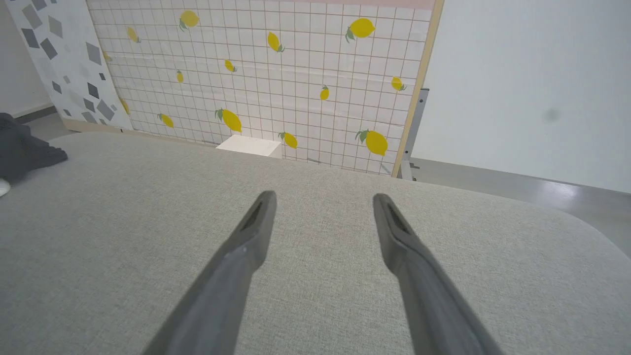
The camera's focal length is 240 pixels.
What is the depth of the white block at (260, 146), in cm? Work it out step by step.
Real size ≈ 24.4 cm
Edges: (224, 141), (281, 150)
Size in the image = √((281 − 224)² + (150 − 141)²) = 58 px
Depth = focal length × real size / size in the image = 240 × 24.4 / 58 = 101.0 cm
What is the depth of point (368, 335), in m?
0.201
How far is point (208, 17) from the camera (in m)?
0.822
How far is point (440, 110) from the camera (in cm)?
93.8
